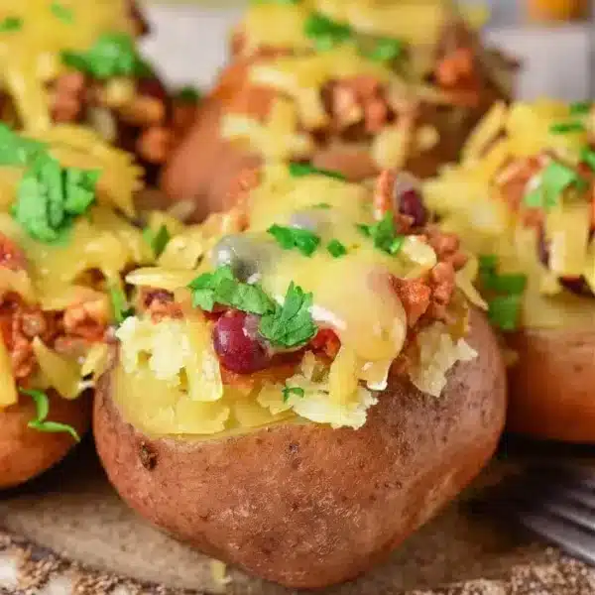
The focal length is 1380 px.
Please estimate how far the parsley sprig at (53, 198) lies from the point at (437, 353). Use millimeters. The distance is about 78 millimeters.
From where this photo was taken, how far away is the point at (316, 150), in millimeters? It's roughly 311 millimeters from the lens.
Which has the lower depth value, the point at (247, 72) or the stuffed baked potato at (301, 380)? The stuffed baked potato at (301, 380), by the look of it.
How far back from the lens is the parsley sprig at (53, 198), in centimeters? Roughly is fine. I'd estimate 26 centimeters.
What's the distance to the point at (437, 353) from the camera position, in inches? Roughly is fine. About 9 inches from the camera.
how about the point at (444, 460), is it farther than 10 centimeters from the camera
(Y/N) Y
